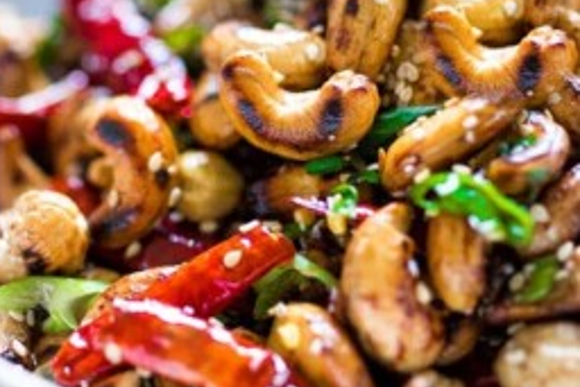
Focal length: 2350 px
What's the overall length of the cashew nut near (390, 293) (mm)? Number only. 24
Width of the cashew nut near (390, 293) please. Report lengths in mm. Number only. 13
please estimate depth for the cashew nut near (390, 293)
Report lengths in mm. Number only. 361
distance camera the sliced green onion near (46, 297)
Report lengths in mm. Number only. 402
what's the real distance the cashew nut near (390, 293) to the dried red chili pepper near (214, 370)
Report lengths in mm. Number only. 30
